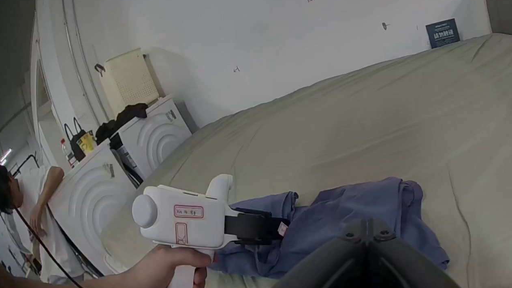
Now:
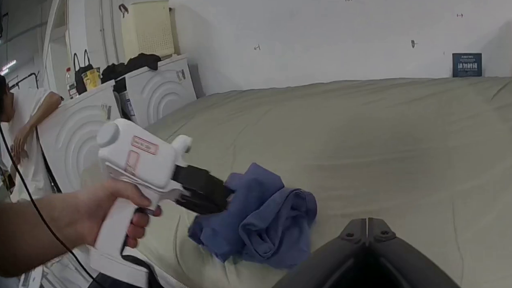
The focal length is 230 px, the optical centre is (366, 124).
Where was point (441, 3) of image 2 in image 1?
out of view
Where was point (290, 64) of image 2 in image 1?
[271, 76]
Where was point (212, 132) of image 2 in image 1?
[211, 161]
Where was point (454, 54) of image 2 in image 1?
[427, 25]
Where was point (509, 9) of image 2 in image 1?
out of view
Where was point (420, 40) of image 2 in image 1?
[390, 21]
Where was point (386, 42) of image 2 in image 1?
[358, 31]
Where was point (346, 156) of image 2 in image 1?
[339, 151]
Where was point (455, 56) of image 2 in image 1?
[429, 27]
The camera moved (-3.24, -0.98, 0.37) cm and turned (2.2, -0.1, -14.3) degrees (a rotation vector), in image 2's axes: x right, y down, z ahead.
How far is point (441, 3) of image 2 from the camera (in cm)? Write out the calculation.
Same point in image 1: out of view, so can't triangulate
Depth ~ 109.5 cm
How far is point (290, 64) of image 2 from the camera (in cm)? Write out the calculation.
Same point in image 1: (271, 76)
Lens distortion: too large to triangulate
Depth ~ 135.7 cm
